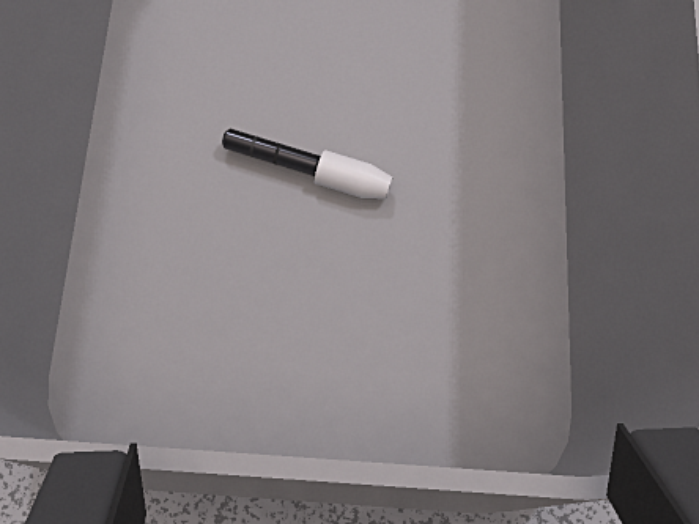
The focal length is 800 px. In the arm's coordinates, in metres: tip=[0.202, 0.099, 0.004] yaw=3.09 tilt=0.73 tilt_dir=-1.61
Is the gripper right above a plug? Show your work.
Plug: at (307, 162)
Where the gripper would land if it went straight down: (370, 476)
Error right in the image ≈ -0.007 m
Error up in the image ≈ 0.095 m
Image right, in the arm's axes = (cos(yaw), sin(yaw)) = (cos(3.09), sin(3.09)) = (-0.999, 0.052)
Image up, in the arm's axes = (-sin(yaw), cos(yaw)) = (-0.052, -0.999)
Move = error right × image right + error up × image up = -0.007 × (-0.999, 0.052) + 0.095 × (-0.052, -0.999) = (0.002, -0.095) m
New position = tip + move = (0.202, 0.099) + (0.002, -0.095) = (0.204, 0.004) m
Length of the move = √(0.002² + (-0.095)²) = 0.095 m
Lined up (within 0.02 m)? 0.095 ≥ 0.02, so no
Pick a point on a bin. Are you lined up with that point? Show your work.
Bin: at (296, 290)
Where the gripper would land if it went straight down: (370, 476)
Error right in the image ≈ -0.012 m
Error up in the image ≈ 0.058 m
Image right, in the arm's axes = (cos(yaw), sin(yaw)) = (cos(3.09), sin(3.09)) = (-0.999, 0.052)
Image up, in the arm's axes = (-sin(yaw), cos(yaw)) = (-0.052, -0.999)
Move = error right × image right + error up × image up = -0.012 × (-0.999, 0.052) + 0.058 × (-0.052, -0.999) = (0.009, -0.059) m
New position = tip + move = (0.202, 0.099) + (0.009, -0.059) = (0.211, 0.040) m
Length of the move = √(0.009² + (-0.059)²) = 0.060 m
Lined up (within 0.02 m)? 0.060 ≥ 0.02, so no
